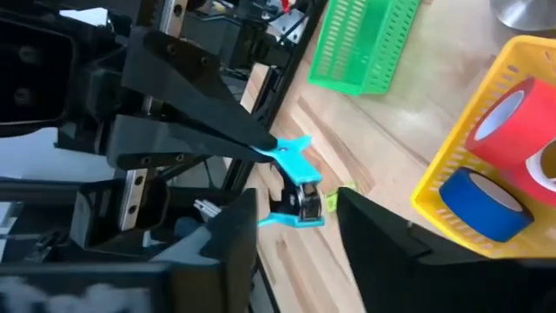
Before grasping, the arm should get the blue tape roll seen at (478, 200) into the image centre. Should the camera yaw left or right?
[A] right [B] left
A

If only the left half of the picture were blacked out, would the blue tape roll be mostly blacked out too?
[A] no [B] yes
A

